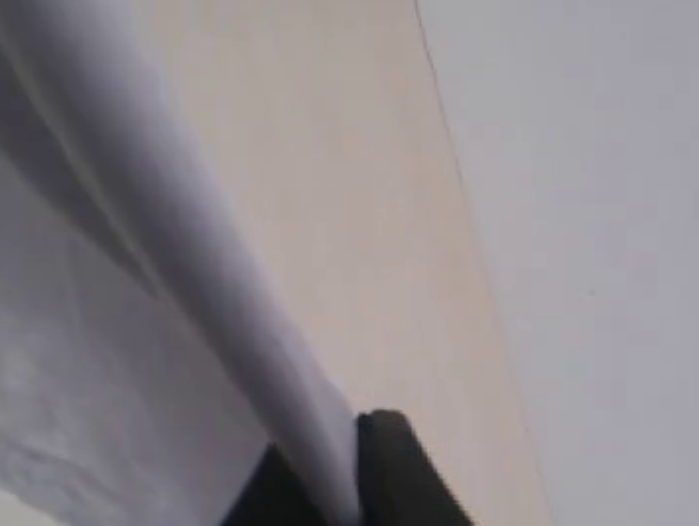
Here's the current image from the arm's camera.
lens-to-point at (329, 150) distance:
0.55 m
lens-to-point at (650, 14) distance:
0.47 m
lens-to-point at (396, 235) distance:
0.59 m
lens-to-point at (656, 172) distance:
0.50 m
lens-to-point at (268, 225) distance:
0.52 m
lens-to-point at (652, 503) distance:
0.59 m
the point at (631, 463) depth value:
0.59 m
